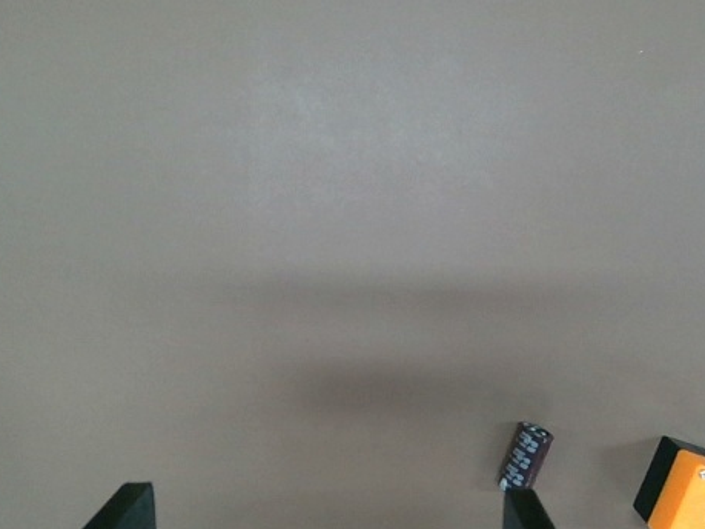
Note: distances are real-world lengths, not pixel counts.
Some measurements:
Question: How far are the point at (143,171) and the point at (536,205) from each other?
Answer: about 13.4 inches

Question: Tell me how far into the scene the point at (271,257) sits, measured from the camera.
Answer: about 20.7 inches

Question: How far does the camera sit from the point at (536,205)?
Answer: about 20.0 inches

